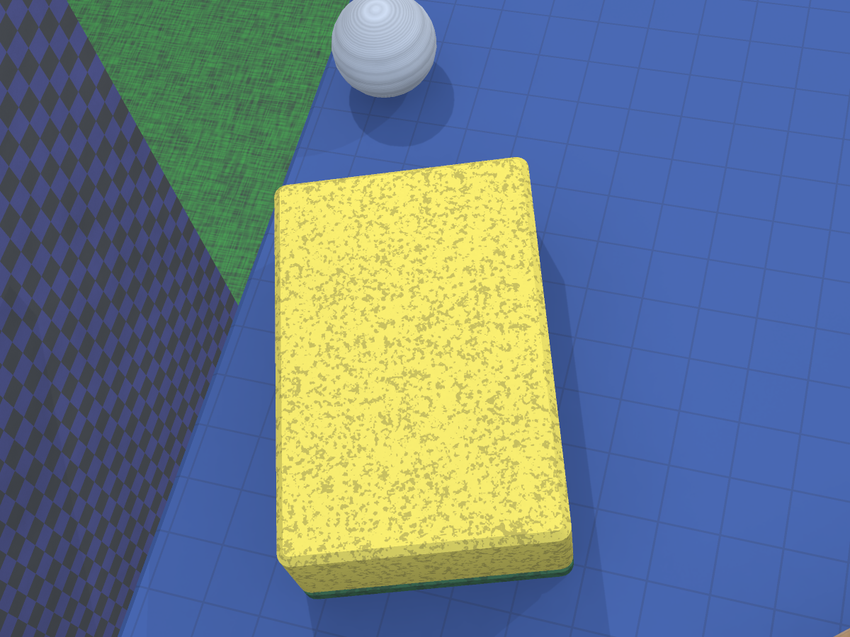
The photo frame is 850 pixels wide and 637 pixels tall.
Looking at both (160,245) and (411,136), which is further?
(160,245)

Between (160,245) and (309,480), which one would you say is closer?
(309,480)

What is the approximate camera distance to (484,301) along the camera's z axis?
327mm

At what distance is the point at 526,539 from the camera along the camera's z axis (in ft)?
0.98

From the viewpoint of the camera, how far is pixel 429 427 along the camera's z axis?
31.2 centimetres

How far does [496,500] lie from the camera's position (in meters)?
0.30

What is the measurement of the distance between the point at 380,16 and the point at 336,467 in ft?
0.48

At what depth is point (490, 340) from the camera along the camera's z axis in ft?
1.05

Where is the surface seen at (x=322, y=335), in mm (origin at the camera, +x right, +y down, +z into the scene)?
(-27, 5, 328)

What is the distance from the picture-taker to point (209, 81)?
120.5cm

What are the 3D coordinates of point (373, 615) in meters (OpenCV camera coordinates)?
(-0.014, 0.079, 0.328)

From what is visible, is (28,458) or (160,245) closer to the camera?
(28,458)

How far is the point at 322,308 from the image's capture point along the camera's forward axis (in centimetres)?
33.2

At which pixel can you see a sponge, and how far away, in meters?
(415, 384), 0.318 meters

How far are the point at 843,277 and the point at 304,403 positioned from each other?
158mm

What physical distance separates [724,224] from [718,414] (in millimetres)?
61

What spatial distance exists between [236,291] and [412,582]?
2.606 ft

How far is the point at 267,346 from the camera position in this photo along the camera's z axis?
1.208ft
